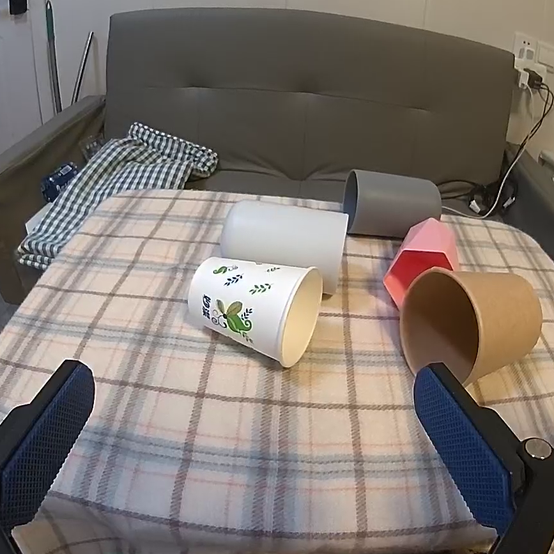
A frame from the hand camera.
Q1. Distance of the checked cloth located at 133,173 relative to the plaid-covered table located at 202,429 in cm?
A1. 73.7 cm

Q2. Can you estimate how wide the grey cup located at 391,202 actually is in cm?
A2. 6.9 cm

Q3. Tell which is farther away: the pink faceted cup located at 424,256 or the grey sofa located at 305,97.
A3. The grey sofa

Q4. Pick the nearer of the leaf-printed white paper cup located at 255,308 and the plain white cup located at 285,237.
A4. The leaf-printed white paper cup

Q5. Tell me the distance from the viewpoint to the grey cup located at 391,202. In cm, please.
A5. 38.9 cm

